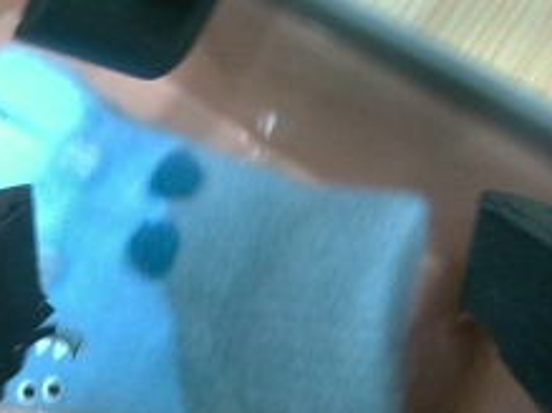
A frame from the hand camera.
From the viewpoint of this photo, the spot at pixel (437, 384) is 7.0 inches away.
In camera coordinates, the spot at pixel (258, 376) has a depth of 4.6 inches.
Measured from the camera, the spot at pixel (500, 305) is 3.6 inches away.
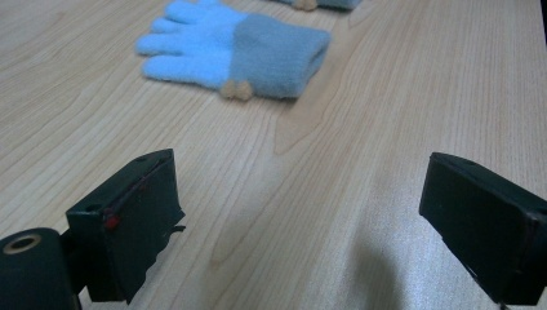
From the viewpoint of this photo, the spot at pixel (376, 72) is 7.0 inches away.
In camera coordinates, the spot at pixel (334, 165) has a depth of 5.4 inches.
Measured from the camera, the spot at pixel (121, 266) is 2.6 inches away.
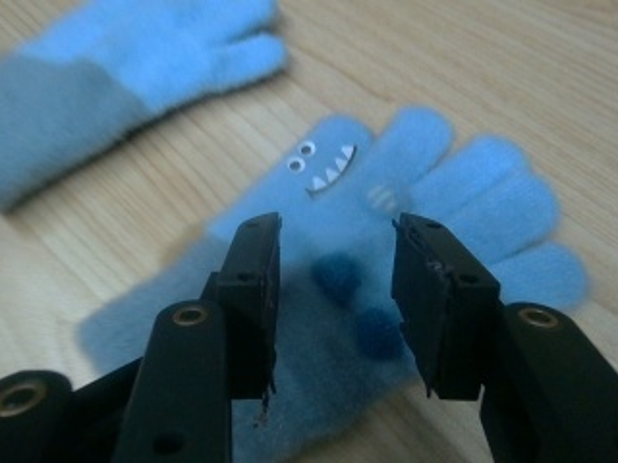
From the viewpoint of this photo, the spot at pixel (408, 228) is 3.7 inches away.
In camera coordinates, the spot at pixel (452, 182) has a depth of 5.4 inches.
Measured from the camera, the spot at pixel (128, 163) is 5.7 inches away.
